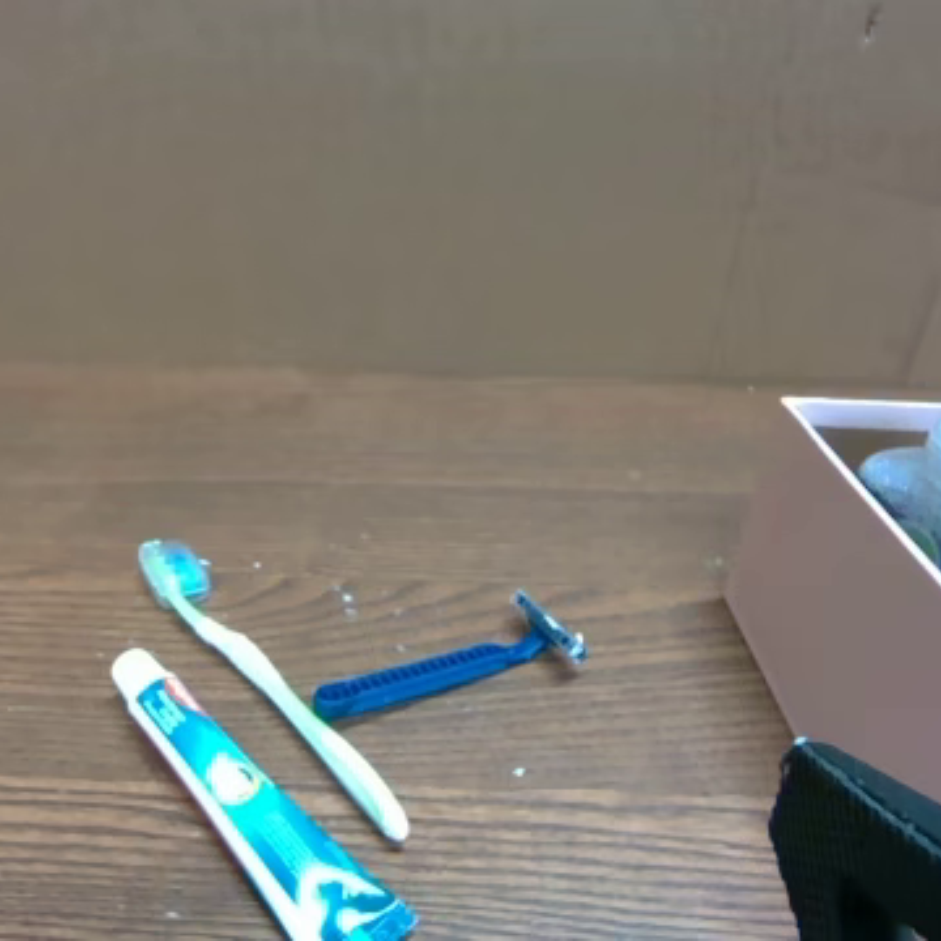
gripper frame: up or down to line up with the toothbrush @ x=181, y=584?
It's down.
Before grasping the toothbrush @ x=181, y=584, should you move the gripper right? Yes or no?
No.
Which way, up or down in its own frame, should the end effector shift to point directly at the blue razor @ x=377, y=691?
Move down.
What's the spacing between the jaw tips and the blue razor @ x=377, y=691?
I'd put it at 23.4 cm.
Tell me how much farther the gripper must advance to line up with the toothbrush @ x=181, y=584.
That'd be 24.9 cm.
